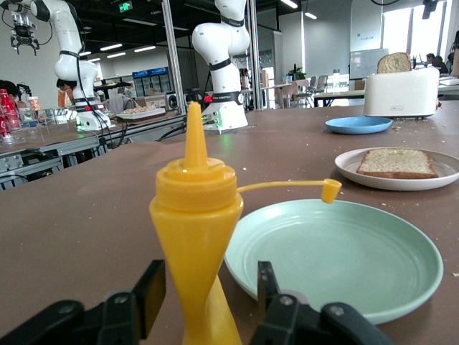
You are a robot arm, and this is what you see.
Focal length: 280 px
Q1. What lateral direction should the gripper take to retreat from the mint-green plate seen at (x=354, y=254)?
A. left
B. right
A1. A. left

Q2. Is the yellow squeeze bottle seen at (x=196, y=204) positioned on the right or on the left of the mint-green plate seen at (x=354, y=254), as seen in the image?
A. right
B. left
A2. B. left

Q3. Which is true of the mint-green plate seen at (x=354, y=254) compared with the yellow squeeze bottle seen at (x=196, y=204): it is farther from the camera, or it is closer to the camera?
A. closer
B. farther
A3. B. farther

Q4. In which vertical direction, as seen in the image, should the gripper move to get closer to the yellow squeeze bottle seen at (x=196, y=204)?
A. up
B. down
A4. A. up

